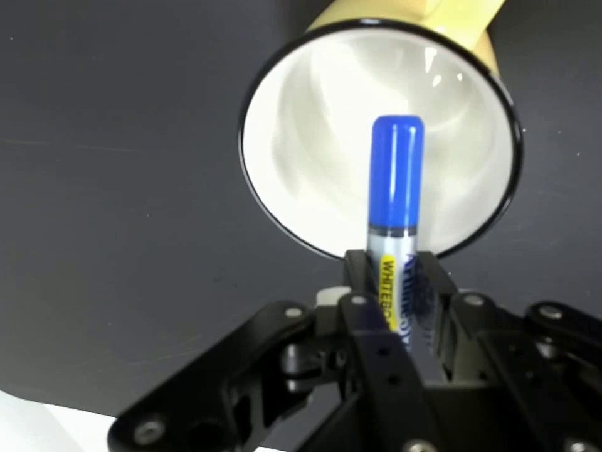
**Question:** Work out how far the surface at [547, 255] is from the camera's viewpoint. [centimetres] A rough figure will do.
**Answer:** 26 cm.

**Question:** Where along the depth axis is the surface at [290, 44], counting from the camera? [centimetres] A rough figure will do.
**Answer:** 14 cm.

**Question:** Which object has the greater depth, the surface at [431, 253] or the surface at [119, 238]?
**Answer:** The surface at [119, 238].

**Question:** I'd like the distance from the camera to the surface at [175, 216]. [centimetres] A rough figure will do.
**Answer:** 32 cm.

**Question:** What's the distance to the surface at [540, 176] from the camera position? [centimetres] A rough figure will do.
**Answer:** 23 cm.

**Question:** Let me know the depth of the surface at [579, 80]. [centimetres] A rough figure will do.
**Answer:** 20 cm.

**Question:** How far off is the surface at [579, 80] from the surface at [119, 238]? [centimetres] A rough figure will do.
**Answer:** 31 cm.

